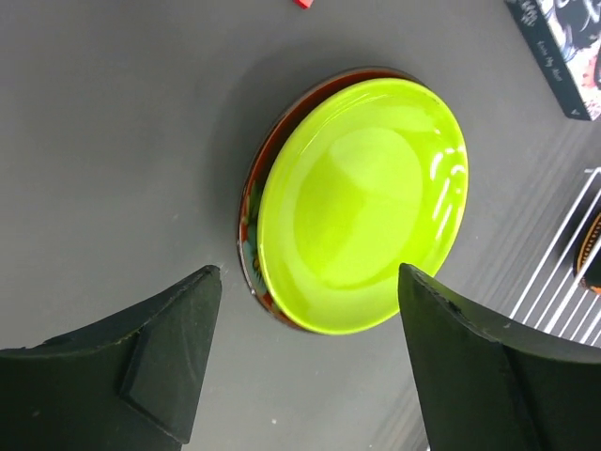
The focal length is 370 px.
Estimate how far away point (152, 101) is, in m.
0.170
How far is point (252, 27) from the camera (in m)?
0.177
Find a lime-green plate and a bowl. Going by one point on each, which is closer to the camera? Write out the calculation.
Lime-green plate: at (366, 192), depth ≈ 22.3 cm
Bowl: at (310, 101), depth ≈ 17.5 cm
Depths: 17.5 < 22.3
Answer: bowl
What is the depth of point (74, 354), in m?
0.061
